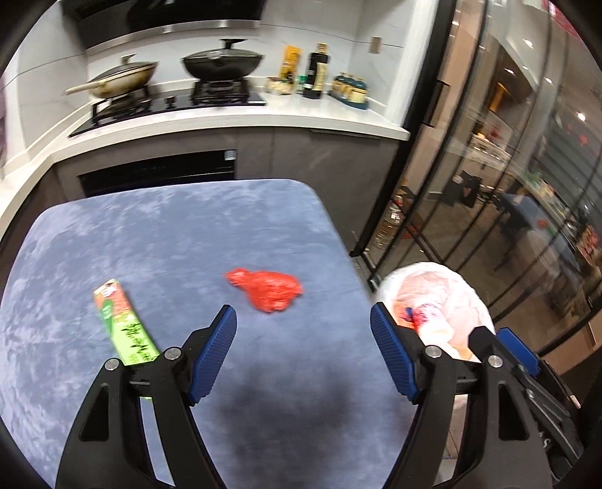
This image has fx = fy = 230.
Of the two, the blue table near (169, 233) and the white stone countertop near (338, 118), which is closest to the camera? the blue table
